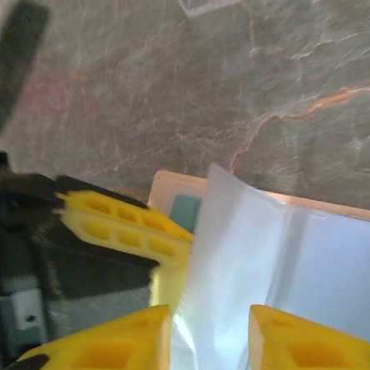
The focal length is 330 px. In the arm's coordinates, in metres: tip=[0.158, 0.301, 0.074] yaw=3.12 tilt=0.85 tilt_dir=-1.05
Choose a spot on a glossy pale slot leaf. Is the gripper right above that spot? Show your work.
Glossy pale slot leaf: pixel (232, 252)
Going straight down, the gripper lands at: (277, 307)
Offset right in the image ≈ -0.013 m
Offset up in the image ≈ 0.023 m
Image right, in the arm's axes = (cos(yaw), sin(yaw)) = (cos(3.12), sin(3.12)) = (-1.000, 0.022)
Image up, in the arm's axes = (-sin(yaw), cos(yaw)) = (-0.022, -1.000)
Move = offset right × image right + offset up × image up = -0.013 × (-1.000, 0.022) + 0.023 × (-0.022, -1.000) = (0.012, -0.023) m
Goal = tip + move = (0.158, 0.301) + (0.012, -0.023) = (0.170, 0.278) m
Distance to move = √(0.012² + (-0.023)²) = 0.026 m
Lined up (within 0.02 m)? 0.026 ≥ 0.02, so no
